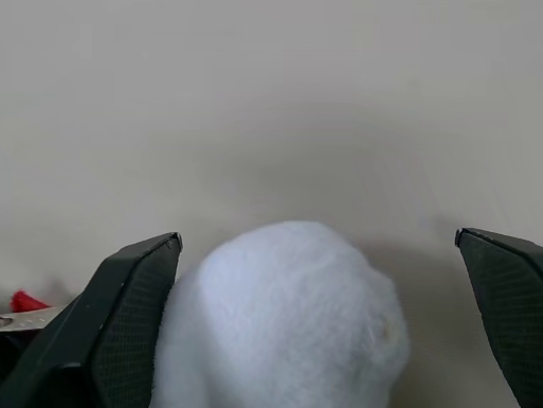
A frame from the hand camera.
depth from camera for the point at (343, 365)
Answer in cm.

7.1 cm

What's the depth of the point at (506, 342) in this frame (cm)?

7.9 cm

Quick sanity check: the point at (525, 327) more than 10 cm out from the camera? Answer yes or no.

no

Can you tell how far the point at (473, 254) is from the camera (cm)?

9.2 cm

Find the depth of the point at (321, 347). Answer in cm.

7.1 cm

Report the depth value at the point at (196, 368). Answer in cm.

7.6 cm

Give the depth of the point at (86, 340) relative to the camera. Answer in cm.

6.0 cm

